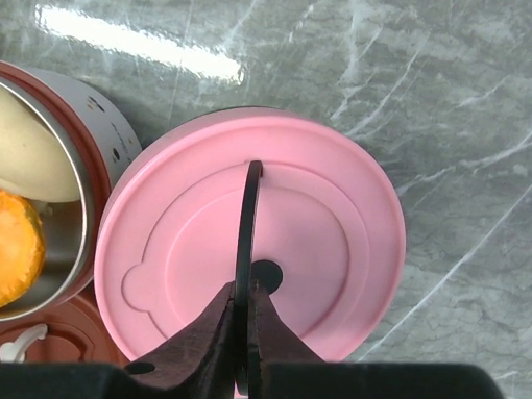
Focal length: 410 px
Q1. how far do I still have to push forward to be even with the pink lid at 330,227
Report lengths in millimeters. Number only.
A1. 27

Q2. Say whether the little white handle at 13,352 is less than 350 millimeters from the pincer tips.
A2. Yes.

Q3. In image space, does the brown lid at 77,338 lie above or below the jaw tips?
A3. Below.

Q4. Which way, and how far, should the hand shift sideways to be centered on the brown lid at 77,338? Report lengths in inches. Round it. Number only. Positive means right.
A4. -4

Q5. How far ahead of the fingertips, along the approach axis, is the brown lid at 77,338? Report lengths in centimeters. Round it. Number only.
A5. 4

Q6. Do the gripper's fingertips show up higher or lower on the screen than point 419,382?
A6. Higher.

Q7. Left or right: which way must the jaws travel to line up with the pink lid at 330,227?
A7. right

